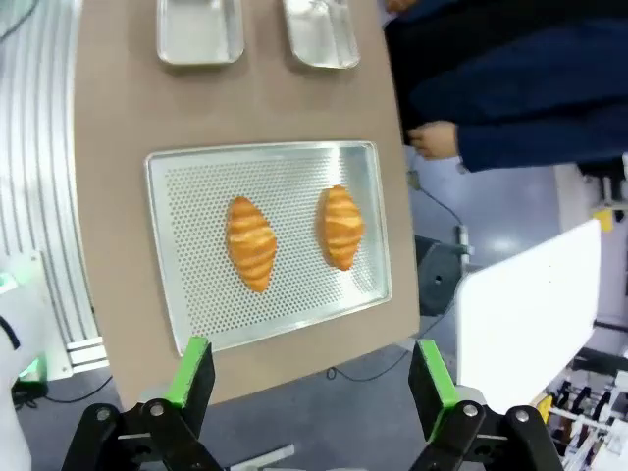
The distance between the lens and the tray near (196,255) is 20.3 inches.
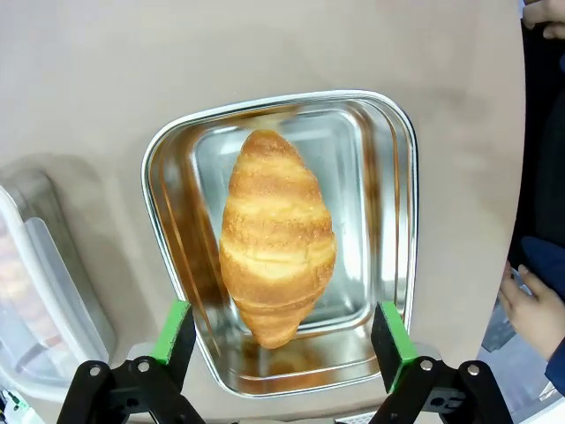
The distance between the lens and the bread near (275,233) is 6.3 inches.
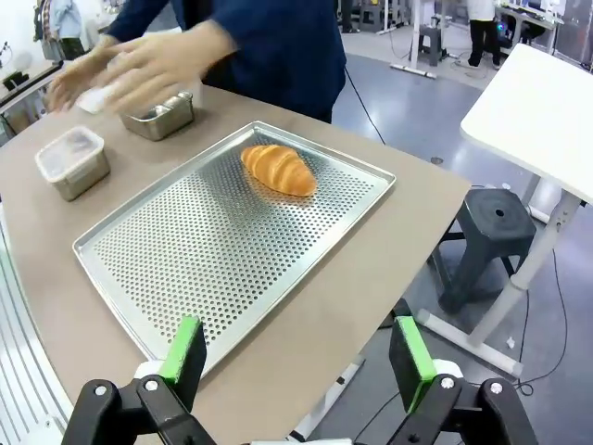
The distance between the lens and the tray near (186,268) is 15.9 inches.
